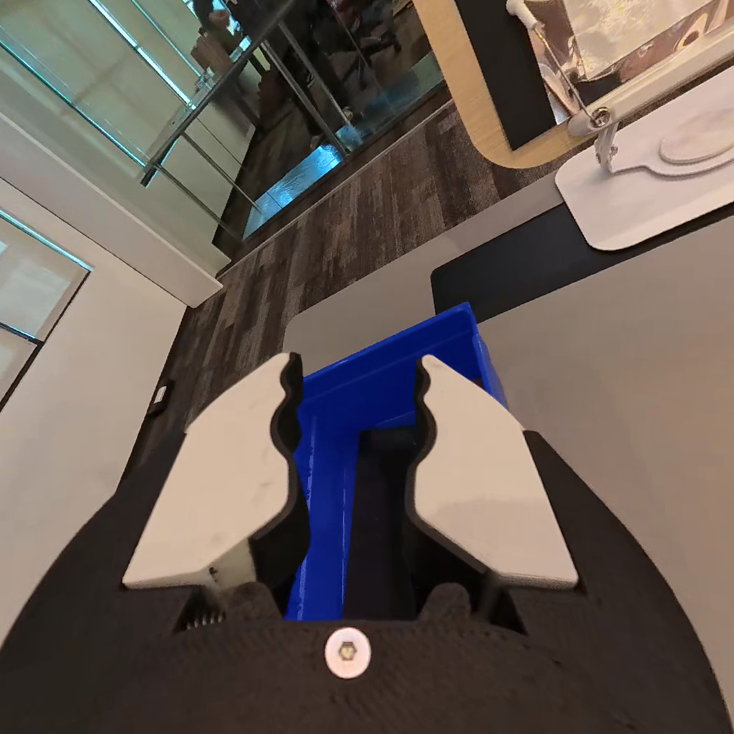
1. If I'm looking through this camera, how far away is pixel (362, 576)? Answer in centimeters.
34.4 centimeters
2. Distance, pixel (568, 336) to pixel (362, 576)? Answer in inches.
11.3 inches
